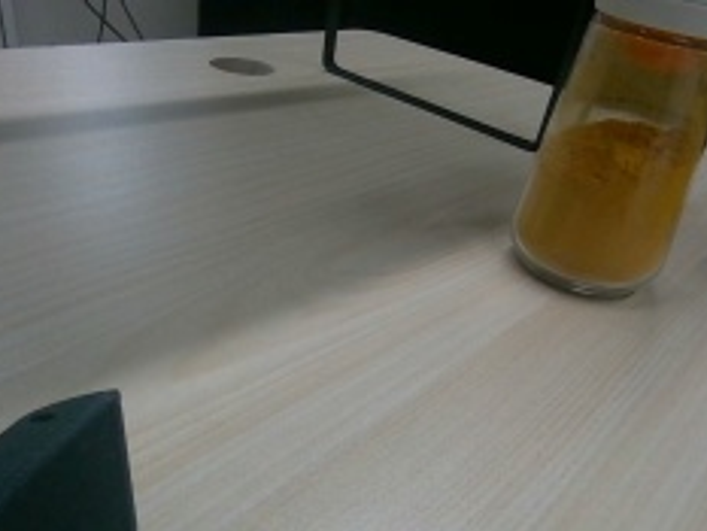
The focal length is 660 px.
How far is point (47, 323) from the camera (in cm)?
25.1
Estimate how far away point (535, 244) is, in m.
0.346
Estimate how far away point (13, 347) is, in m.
0.235
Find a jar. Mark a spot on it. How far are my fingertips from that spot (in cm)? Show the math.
Where the fingertips would meet: pixel (435, 408), depth ≈ 11.4 cm
Jar: pixel (626, 135), depth ≈ 30.3 cm
Ahead = object depth - fingertip depth = 30.3 - 11.4 = 18.9 cm
Right of the fingertips ≈ 10.4 cm
Down from the fingertips ≈ -11.4 cm
Total distance = √(ahead² + right² + down²) = √(18.9² + 10.4² + (-11.4)²) = 24.4 cm
